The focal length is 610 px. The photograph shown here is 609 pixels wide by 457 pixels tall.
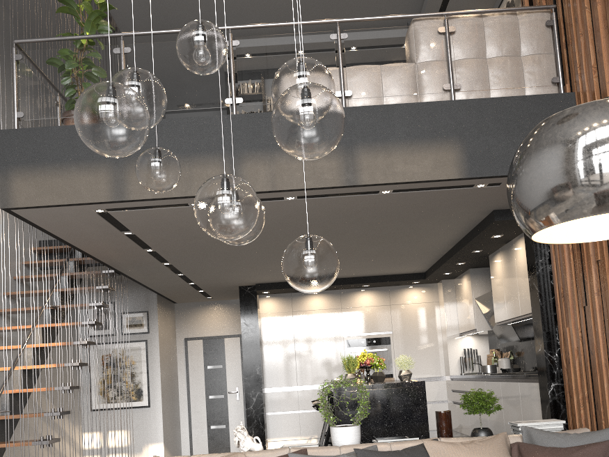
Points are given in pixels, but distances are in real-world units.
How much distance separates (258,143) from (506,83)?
1.95 m

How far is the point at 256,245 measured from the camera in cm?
633

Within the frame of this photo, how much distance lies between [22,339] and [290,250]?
586 cm

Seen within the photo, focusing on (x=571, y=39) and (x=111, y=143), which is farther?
(x=571, y=39)

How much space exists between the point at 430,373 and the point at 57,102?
6293 millimetres

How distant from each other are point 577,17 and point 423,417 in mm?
3570

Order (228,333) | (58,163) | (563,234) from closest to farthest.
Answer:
(563,234), (58,163), (228,333)

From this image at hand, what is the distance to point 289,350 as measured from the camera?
8.95 meters

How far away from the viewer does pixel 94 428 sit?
8578 millimetres

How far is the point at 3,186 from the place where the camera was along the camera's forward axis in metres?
4.61

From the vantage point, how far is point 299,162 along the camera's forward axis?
15.2ft

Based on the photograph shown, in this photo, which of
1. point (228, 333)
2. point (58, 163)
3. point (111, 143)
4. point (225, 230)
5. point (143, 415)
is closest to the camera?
point (111, 143)

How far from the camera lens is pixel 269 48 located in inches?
194

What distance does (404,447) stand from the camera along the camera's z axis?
12.2 ft

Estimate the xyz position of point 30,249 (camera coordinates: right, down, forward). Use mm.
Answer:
(-3419, 273, 7692)

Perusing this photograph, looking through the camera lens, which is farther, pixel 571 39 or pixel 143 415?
pixel 143 415

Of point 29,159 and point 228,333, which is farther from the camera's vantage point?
point 228,333

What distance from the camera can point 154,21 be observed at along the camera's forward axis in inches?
330

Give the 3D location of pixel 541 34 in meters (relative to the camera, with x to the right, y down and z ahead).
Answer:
(1.82, -1.47, 4.95)

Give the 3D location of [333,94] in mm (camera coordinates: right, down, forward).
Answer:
(89, -411, 1987)

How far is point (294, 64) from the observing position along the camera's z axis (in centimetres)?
230

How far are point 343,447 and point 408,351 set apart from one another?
5.35 m

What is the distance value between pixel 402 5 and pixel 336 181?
4666 millimetres
